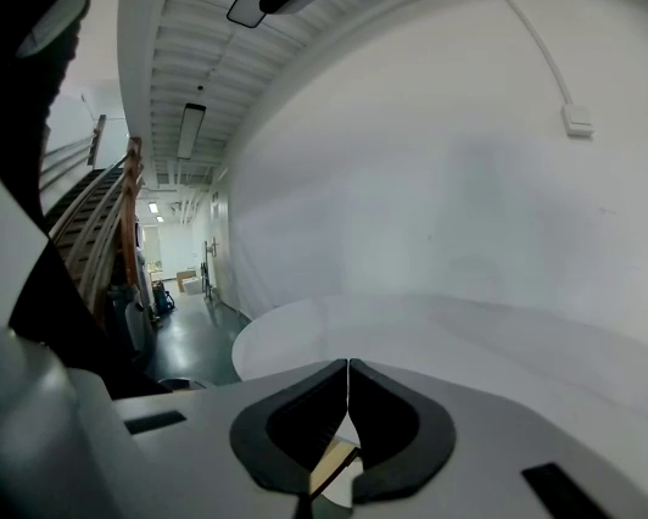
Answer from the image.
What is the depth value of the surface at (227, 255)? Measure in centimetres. 245 cm
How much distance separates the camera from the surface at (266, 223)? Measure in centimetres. 141 cm
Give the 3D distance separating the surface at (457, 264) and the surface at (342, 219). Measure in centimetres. 49 cm
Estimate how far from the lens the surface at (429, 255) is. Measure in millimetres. 517 mm
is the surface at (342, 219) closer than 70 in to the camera yes
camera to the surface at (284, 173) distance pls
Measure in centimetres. 116 cm
